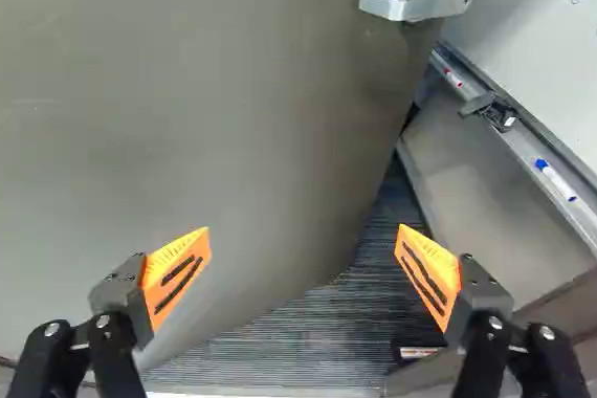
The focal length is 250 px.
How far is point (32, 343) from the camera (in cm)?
9.2
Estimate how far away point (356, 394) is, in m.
0.788
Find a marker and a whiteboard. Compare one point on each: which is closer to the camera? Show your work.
Marker: pixel (564, 188), depth ~ 52.9 cm
Whiteboard: pixel (540, 28), depth ~ 61.1 cm
Depths: 52.9 < 61.1
Answer: marker
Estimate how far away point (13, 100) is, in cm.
22.4
